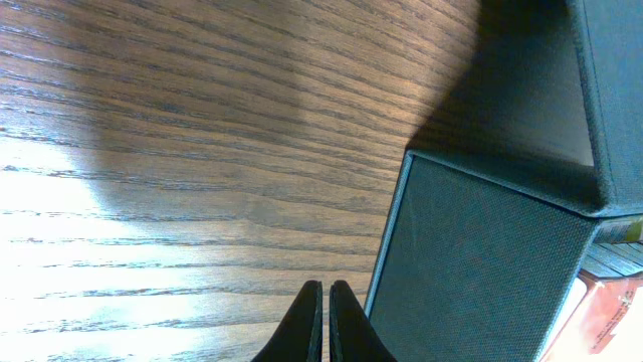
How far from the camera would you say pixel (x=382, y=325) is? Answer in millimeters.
174 mm
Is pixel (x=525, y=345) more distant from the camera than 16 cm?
nope
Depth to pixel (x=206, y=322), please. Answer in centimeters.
13.5 cm
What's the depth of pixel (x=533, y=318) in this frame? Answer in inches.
4.3 in
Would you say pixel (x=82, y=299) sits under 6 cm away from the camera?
nope
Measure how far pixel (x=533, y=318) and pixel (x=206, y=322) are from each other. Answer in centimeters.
12.3 cm
